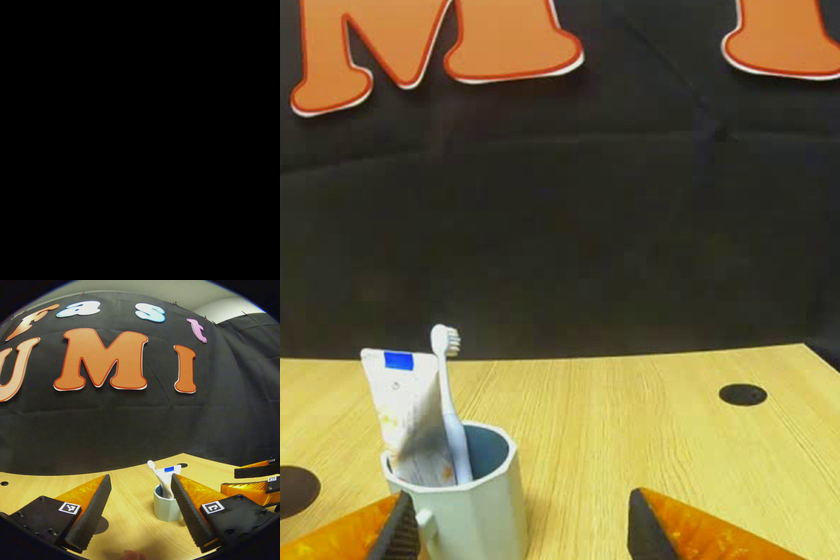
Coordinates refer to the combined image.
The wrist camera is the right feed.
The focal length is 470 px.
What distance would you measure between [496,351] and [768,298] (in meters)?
0.36

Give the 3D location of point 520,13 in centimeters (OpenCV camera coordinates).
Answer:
(-3.2, -31.8, 40.5)

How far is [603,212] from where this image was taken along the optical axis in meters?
0.50

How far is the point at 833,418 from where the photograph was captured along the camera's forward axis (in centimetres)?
36.2

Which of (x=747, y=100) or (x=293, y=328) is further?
(x=293, y=328)

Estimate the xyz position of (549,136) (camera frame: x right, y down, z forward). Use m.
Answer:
(-0.009, -0.174, 0.468)

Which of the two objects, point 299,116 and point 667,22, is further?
point 299,116

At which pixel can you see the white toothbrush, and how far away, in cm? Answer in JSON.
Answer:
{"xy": [460, 454], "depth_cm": 23.5}

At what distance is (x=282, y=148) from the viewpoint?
19.01 inches

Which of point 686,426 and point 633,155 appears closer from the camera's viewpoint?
point 686,426

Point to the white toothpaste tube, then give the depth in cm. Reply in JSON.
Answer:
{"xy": [402, 421], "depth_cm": 19.9}

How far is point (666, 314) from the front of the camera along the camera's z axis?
1.813 ft

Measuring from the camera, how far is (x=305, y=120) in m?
0.47

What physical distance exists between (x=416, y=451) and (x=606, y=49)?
444mm

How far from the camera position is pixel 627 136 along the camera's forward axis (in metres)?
0.46

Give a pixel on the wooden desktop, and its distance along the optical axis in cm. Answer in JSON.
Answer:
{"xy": [681, 446], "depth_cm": 36.0}

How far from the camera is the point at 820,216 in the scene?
0.48 m

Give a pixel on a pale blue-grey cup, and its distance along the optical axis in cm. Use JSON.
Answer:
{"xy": [478, 518], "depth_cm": 19.7}

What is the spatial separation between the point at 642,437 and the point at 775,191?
1.090ft

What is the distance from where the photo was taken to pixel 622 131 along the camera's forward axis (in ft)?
1.51

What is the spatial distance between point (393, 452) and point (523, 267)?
359mm
